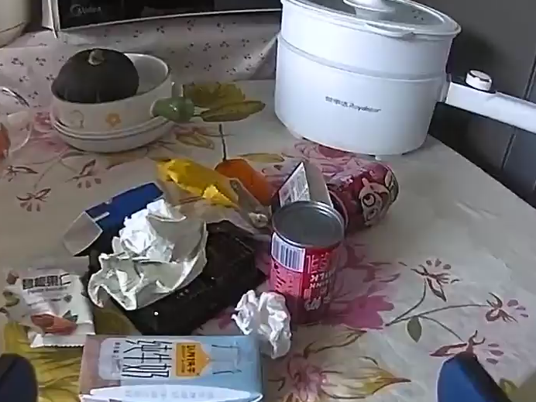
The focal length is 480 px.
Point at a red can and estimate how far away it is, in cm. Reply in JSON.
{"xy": [309, 231], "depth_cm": 32.5}
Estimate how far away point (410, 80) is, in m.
0.50
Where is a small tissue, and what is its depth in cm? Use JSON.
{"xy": [262, 316], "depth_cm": 33.0}
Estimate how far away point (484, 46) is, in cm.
64.2
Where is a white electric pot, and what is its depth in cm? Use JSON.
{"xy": [361, 57], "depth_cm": 48.6}
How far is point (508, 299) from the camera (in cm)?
38.9
